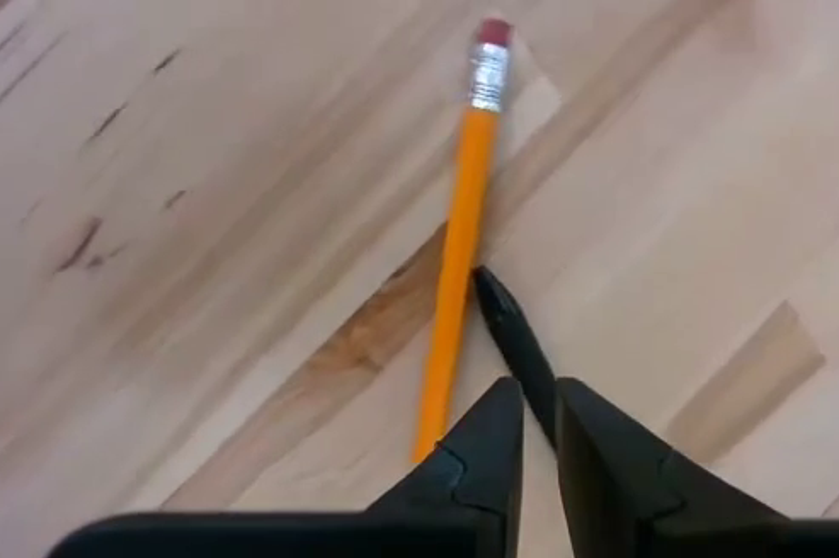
* **forward TCP travel left to the black pen at column 502, row 315:** 1.4 in
* **forward TCP travel left to the orange pencil at column 492, row 43:** 1.8 in
* **gripper-frame in-plane gripper move to the black pen at column 502, row 315:** 0.3 in to the left and 0.3 in up
* **L/R of the orange pencil at column 492, row 43 w.r.t. gripper:** left
* **Wrist-cam up/down from the gripper's centerline toward the orange pencil at column 492, row 43:** up
